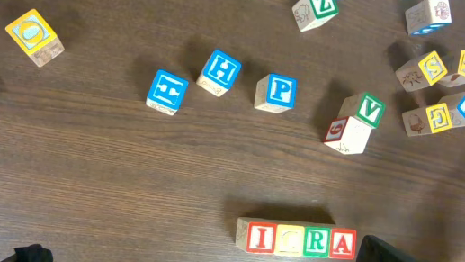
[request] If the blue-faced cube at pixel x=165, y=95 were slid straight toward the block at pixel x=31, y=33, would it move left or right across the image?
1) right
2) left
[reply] 2
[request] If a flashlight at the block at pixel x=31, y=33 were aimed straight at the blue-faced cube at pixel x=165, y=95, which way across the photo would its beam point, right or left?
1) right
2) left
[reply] 1
